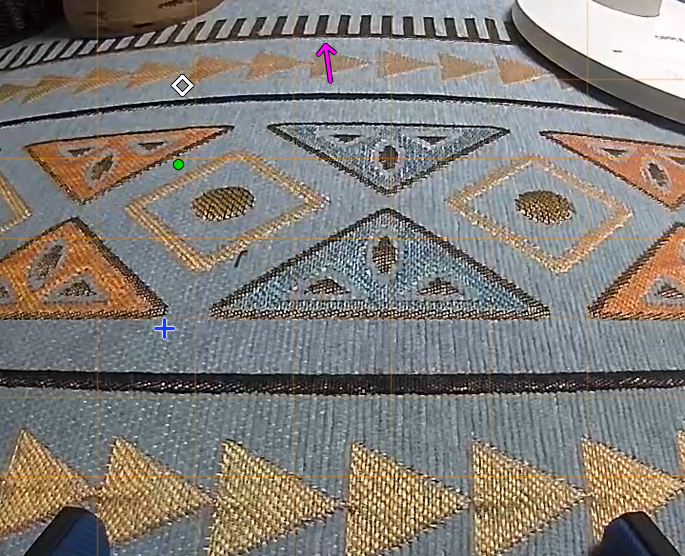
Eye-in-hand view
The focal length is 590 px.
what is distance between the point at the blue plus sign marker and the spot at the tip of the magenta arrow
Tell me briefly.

Looks like 16.6 cm.

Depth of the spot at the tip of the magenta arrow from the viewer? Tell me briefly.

Around 25.3 cm.

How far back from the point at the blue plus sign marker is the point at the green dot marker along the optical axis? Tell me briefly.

Something like 4.8 cm.

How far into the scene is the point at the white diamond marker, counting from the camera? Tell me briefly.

23.1 cm, roughly.

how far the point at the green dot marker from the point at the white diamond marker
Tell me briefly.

I'd say 5.9 cm.

